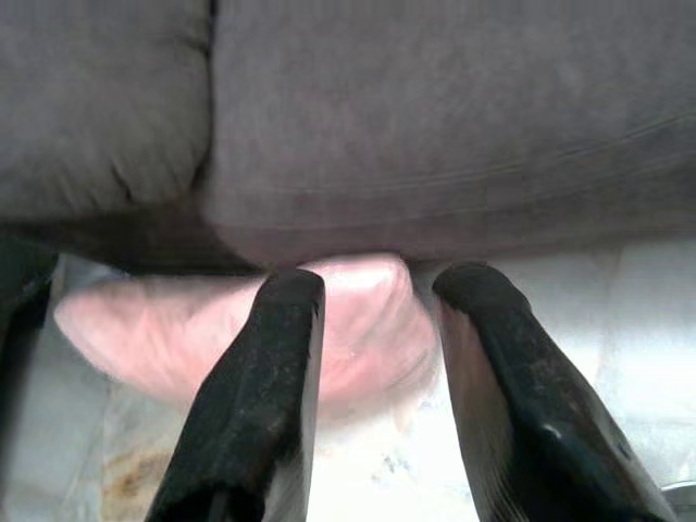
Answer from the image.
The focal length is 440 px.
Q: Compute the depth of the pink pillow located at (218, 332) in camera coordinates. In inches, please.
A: Approximately 18.4 inches.
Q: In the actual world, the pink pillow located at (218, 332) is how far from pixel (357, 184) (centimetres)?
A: Approximately 22.5 centimetres.
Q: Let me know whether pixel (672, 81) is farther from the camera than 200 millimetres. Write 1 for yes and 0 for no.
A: 1
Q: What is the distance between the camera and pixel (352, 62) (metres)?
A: Approximately 0.349 metres.
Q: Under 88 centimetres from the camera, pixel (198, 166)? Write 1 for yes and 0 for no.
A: 1
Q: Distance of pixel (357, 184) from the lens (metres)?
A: Approximately 0.365 metres.
